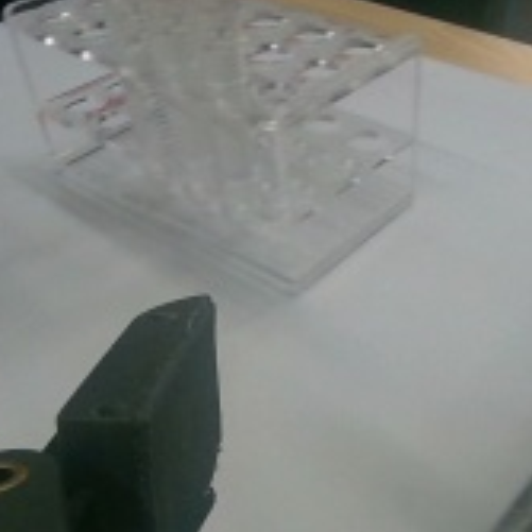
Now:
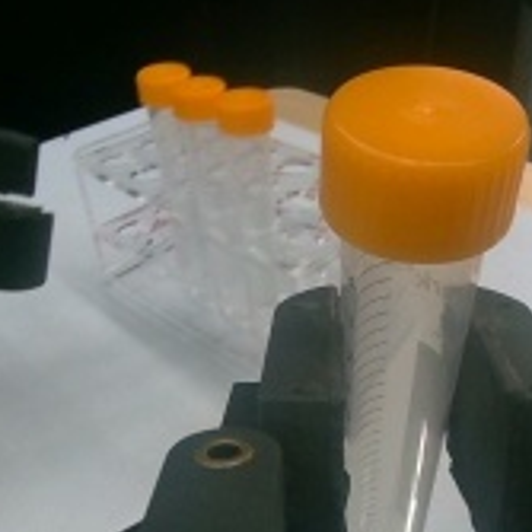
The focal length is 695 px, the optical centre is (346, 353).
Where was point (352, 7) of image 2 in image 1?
out of view
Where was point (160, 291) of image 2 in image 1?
[119, 179]
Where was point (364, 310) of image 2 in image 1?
moved
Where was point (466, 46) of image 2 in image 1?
out of view
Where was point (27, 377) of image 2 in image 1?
out of view
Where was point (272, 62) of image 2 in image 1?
out of view
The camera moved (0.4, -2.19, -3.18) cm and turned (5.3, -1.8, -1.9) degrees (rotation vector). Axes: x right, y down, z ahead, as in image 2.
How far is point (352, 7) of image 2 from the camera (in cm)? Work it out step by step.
Same point in image 1: out of view, so can't triangulate
Depth ≈ 129.0 cm
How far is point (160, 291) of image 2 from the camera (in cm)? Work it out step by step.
Same point in image 1: (119, 179)
Lens distortion: small
With the camera's turn undone = (119, 179) rotated by (-5.3, 1.8, 1.9) degrees = (152, 240)
Parallax in y = 240 − 291 = -51 px
Pixels from centre = 240 − 353 = -113 px
Depth = (focal length × move down − pixels from centre × move ahead) / parallax = (695 × (-2.19) − (-113) × (-3.18)) / (-51) = (-1522.05 − 359.34) / (-51) = -1881.39 / (-51) = 36.9 cm
